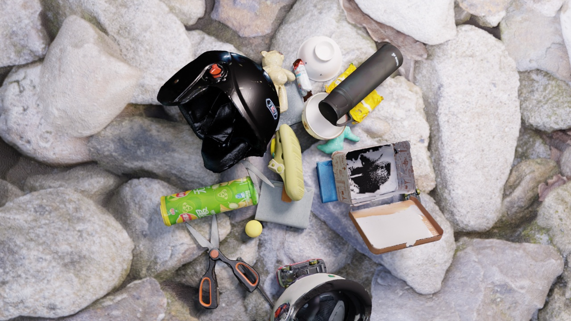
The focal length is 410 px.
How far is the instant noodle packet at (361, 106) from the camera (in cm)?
102.6
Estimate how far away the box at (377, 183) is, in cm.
94.3
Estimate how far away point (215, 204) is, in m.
0.911
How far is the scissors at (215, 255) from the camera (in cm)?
96.3
